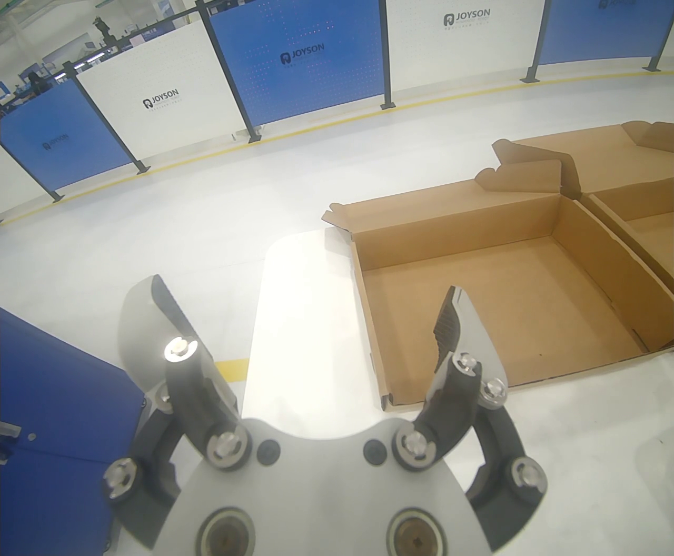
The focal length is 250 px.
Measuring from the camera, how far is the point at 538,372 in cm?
26.4

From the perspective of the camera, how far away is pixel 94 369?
0.82 meters

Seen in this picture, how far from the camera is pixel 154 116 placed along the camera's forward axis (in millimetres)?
2540

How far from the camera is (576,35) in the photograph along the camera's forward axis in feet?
6.58

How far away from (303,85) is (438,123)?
4.415 ft

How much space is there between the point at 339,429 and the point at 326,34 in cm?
288.9

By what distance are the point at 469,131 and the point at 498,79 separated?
1.15 metres

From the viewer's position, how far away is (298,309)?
38.8 centimetres

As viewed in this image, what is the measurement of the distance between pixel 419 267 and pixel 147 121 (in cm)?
344.7

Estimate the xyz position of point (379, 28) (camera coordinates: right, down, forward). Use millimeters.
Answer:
(445, -2147, 2038)

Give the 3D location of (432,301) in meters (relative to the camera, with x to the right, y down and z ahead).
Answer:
(0.145, 0.033, 0.346)

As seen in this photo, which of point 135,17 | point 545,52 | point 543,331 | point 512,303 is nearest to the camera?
point 543,331

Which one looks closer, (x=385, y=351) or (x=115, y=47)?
(x=385, y=351)

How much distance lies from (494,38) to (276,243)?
10.226 ft

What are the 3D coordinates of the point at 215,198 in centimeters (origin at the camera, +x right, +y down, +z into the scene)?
(-96.8, -68.8, 215.5)

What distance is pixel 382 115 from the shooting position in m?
2.53

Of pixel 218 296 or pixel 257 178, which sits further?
pixel 257 178

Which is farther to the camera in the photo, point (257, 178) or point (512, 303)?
point (257, 178)

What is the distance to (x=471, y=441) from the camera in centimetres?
24.1

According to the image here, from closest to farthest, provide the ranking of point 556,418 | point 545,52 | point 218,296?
point 556,418 < point 218,296 < point 545,52

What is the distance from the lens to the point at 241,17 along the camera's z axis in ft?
6.34

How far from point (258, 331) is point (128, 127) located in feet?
11.48

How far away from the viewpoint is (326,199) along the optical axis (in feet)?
5.93
